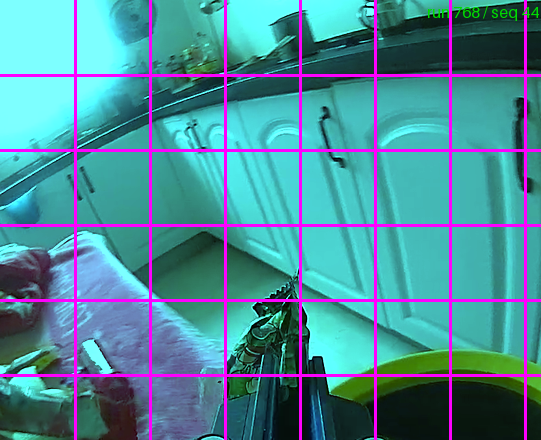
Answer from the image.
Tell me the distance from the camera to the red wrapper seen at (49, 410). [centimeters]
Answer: About 14.6 cm
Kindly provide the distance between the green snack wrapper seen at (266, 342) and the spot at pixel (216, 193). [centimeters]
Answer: About 144.2 cm
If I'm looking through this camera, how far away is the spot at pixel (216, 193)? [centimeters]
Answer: About 154.2 cm
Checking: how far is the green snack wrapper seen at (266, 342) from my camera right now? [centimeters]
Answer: About 12.1 cm
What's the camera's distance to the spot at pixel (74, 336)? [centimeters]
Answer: About 45.8 cm
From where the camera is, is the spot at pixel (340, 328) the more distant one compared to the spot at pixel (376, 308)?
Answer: Yes
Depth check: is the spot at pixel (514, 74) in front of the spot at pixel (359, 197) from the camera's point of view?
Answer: Yes
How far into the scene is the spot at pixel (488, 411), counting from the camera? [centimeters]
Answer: About 27.8 cm
